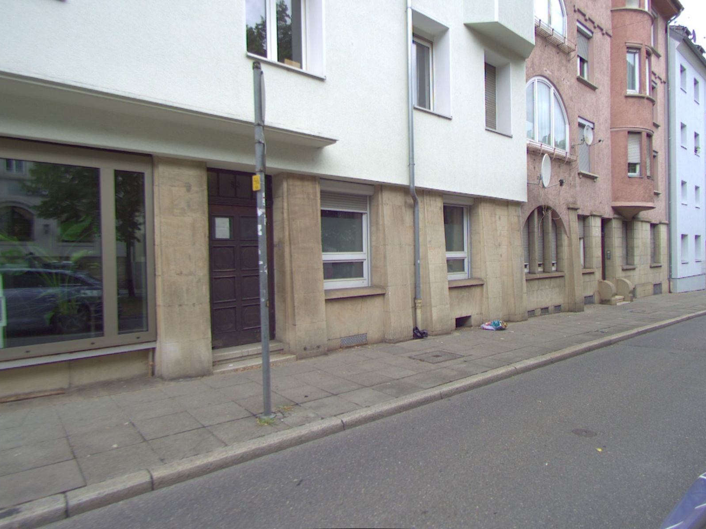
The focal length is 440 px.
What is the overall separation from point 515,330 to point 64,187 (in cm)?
1408

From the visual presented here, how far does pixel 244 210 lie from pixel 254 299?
1341 mm

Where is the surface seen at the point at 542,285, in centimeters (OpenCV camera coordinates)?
(533, 58, 1220)

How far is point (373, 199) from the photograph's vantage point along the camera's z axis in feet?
27.1

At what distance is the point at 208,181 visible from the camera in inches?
253

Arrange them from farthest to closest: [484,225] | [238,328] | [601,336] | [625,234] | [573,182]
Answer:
[625,234], [573,182], [484,225], [601,336], [238,328]

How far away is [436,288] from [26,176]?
25.5 feet

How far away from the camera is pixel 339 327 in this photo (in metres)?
7.52

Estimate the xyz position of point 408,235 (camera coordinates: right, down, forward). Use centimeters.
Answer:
(110, -56, 862)

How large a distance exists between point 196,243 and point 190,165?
1.00 meters

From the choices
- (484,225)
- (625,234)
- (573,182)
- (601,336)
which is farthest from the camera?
(625,234)

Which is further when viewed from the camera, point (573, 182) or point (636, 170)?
point (636, 170)

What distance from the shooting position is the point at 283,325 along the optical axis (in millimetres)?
6968

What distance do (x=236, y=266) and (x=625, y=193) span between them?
1632 cm

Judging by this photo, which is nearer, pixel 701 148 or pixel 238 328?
pixel 238 328

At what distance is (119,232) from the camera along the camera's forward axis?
5.43 metres

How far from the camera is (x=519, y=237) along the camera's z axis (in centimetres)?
1114

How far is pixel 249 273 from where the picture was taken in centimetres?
683

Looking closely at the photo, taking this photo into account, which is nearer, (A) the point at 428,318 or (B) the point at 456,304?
(A) the point at 428,318

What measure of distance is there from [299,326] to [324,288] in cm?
100

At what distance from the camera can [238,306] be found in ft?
22.2

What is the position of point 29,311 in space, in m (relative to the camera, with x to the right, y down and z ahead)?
(-6.77, 0.96, 9.32)

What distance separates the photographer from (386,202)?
8.19m
